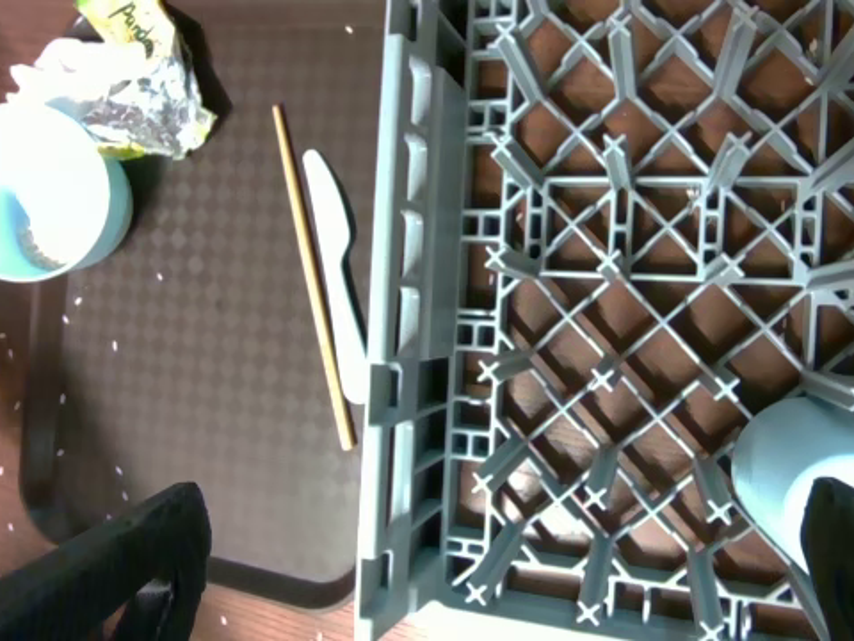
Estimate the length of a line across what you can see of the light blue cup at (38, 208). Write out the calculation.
Actual size ~ 12.1 cm
Opposite edges: (38, 105), (38, 280)
Apparent size = 280 - 105 = 175 px
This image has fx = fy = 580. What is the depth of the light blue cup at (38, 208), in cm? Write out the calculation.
Distance = focal length * actual size / apparent size = 580 * 12.1 / 175 = 40.1 cm
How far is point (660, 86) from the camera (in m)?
0.34
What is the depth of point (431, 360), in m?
0.34
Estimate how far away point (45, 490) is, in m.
0.45
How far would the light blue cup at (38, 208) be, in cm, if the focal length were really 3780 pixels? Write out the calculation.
Distance = focal length * actual size / apparent size = 3780 * 12.1 / 175 = 261.4 cm
